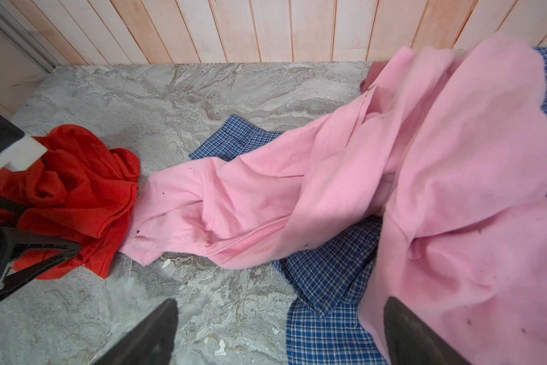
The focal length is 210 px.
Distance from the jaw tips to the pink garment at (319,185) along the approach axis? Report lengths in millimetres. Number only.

82

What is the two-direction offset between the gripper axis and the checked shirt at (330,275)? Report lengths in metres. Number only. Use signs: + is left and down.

-0.045, 0.064

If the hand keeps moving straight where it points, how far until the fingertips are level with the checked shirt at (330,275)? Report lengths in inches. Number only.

3.0

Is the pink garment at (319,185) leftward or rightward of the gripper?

right

